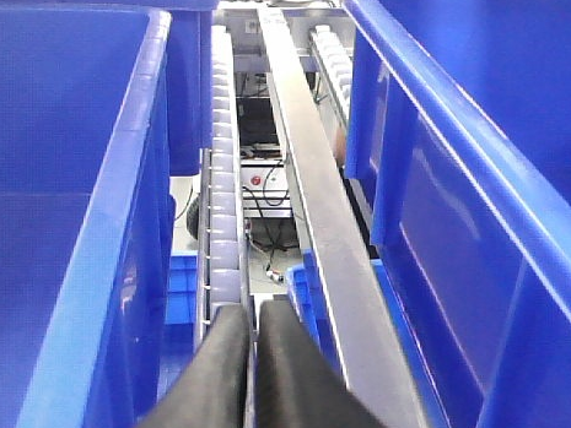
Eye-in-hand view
[INFO] deeper object, the spot at pixel [427, 228] vs the spot at pixel [491, 117]: the spot at pixel [491, 117]
[INFO] estimated depth of the spot at pixel [155, 253]: 338mm
[INFO] the spot at pixel [529, 372] camera distance: 232mm
[INFO] the spot at pixel [219, 386] / the spot at pixel [529, 372] distance: 180mm
[INFO] the spot at pixel [216, 385] observed depth: 85mm
